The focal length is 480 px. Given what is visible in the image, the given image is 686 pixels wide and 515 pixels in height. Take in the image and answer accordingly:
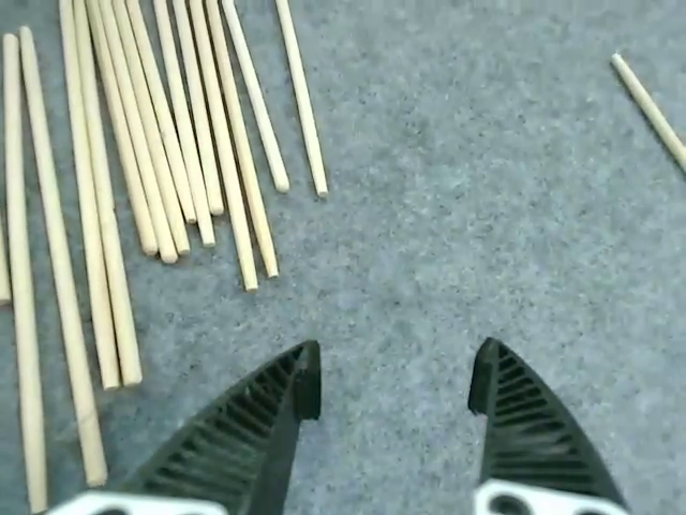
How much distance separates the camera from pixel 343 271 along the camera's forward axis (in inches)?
7.40

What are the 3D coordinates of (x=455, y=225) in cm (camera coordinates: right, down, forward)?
(4.1, -1.4, 20.3)

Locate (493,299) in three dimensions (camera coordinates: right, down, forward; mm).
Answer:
(54, 16, 191)

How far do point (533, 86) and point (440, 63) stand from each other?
1.88 inches

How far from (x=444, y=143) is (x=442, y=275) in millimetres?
65

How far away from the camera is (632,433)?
0.178 metres

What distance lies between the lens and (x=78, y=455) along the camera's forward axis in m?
0.152

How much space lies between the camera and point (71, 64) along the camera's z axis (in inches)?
7.98

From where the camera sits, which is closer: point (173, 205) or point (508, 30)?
point (173, 205)

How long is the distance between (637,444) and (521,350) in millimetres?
52

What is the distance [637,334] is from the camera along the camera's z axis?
194mm

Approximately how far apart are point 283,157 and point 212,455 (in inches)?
5.54

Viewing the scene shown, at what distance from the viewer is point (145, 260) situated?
17.9 cm

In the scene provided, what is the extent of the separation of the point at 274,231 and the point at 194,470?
0.384 feet

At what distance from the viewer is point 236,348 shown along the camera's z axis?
171 millimetres

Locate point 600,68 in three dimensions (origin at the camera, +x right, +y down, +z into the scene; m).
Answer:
(0.127, -0.099, 0.252)

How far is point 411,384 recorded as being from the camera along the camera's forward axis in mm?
174

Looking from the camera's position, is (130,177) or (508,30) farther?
(508,30)

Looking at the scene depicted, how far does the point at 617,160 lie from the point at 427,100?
9.4 centimetres

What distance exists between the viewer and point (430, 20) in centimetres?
24.8
